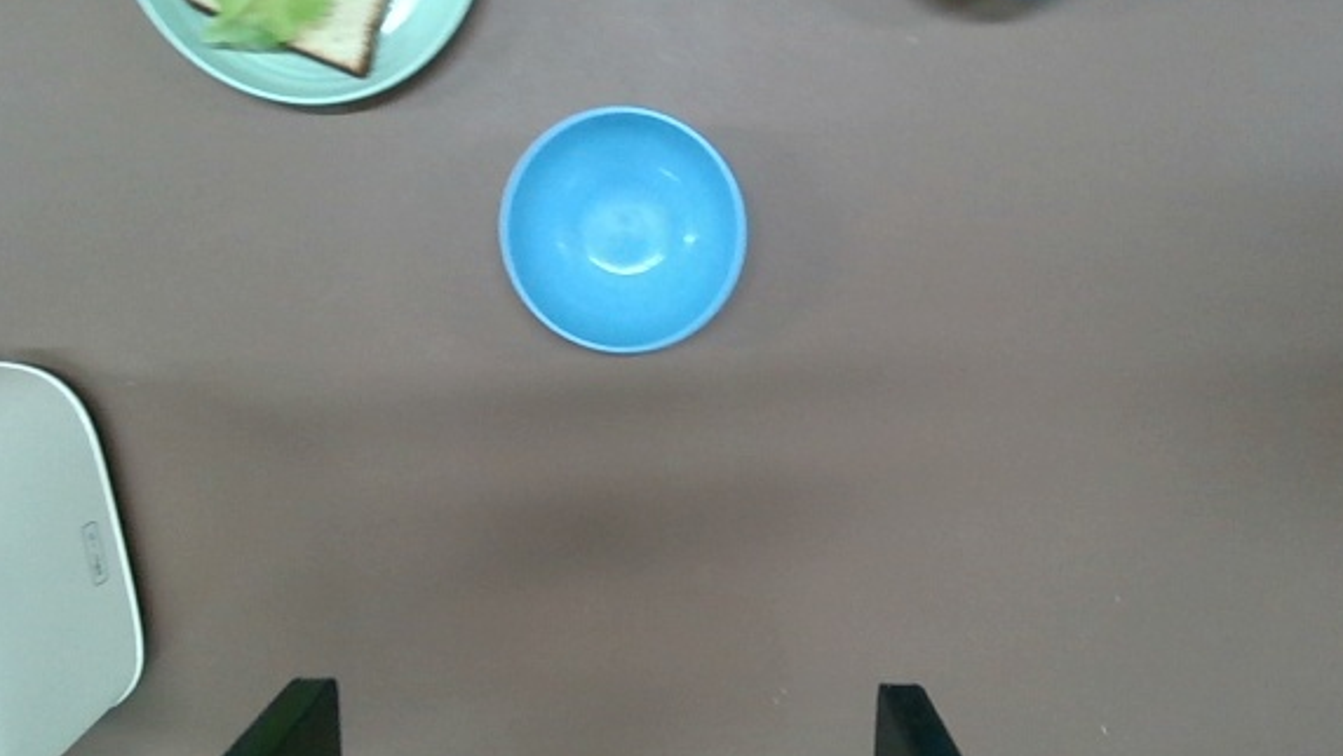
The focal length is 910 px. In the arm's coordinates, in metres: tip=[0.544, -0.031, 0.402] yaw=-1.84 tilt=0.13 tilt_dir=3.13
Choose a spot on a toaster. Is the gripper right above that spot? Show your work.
Toaster: pixel (5, 574)
Going straight down, the gripper lands at: (630, 332)
Offset right in the picture ≈ -0.315 m
Offset up in the picture ≈ -0.099 m
Picture right, in the arm's axes = (cos(yaw), sin(yaw)) = (cos(-1.84), sin(-1.84)) = (-0.266, -0.964)
Picture up, in the arm's axes = (-sin(yaw), cos(yaw)) = (0.964, -0.266)
Move = offset right × picture right + offset up × picture up = -0.315 × (-0.266, -0.964) + (-0.099) × (0.964, -0.266) = (-0.012, 0.330) m
Target = tip + move = (0.544, -0.031) + (-0.012, 0.330) = (0.532, 0.299) m
Length of the move = √((-0.012)² + 0.330²) = 0.330 m
Lined up (within 0.02 m)? 0.330 ≥ 0.02, so no
